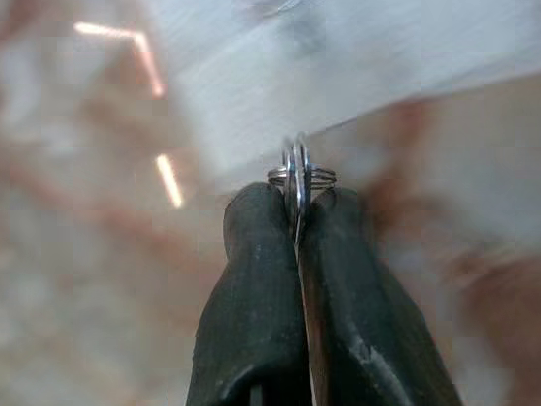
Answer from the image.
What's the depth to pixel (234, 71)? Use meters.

Around 0.122 m.

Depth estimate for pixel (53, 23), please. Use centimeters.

Around 14.3 cm.

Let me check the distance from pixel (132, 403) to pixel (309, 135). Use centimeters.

Around 20.4 cm.

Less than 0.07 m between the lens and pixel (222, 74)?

No.

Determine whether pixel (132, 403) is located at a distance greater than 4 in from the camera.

Yes.

